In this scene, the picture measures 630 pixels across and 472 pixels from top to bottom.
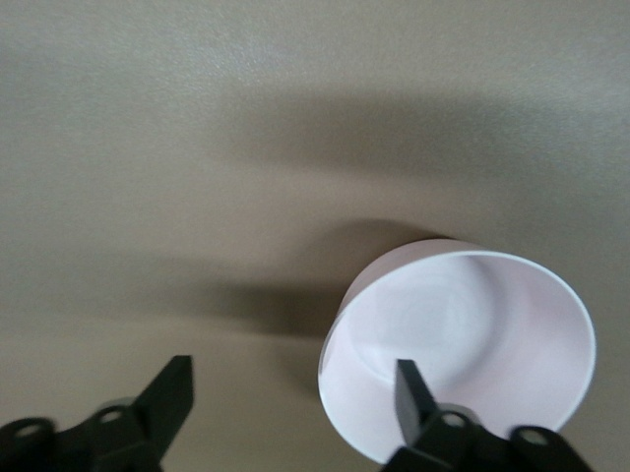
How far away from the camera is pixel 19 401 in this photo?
225 mm

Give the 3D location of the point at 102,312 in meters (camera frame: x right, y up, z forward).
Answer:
(-0.117, -0.039, 0.206)

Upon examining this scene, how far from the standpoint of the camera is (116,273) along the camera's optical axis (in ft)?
0.650

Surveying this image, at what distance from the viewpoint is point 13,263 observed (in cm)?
19.6

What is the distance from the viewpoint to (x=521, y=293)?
189 millimetres

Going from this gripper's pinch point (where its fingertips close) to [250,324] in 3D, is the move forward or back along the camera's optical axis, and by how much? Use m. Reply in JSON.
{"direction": "forward", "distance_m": 0.044}

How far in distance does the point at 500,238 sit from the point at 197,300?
161 millimetres

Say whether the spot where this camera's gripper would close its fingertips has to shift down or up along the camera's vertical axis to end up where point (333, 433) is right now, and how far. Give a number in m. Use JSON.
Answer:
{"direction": "down", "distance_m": 0.057}

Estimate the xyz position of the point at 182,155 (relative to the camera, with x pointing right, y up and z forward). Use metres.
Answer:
(-0.064, 0.040, 0.179)

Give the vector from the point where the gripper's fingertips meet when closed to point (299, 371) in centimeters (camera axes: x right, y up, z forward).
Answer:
(0.0, -1.3, 5.5)

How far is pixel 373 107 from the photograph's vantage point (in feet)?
0.564

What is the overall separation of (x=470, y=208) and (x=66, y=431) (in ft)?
0.594

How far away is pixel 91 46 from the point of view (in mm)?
164

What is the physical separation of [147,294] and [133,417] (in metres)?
0.104

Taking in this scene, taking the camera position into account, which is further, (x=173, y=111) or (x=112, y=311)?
(x=112, y=311)

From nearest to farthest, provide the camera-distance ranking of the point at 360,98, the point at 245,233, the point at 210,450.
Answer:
the point at 360,98 → the point at 245,233 → the point at 210,450

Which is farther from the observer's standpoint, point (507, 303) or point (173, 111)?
point (507, 303)

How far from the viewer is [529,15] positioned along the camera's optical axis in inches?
6.31

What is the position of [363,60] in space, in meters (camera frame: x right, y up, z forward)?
(0.020, 0.079, 0.166)

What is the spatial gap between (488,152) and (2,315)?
267 millimetres

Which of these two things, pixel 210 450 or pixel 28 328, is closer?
pixel 28 328

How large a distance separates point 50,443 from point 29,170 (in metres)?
0.137

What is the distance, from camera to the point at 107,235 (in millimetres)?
191

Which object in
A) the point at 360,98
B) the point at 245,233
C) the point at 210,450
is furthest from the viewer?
the point at 210,450

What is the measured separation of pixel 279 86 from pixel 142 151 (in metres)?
0.071

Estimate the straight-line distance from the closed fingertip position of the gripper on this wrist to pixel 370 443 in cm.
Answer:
4.8

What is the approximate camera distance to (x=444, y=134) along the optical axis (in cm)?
17.6
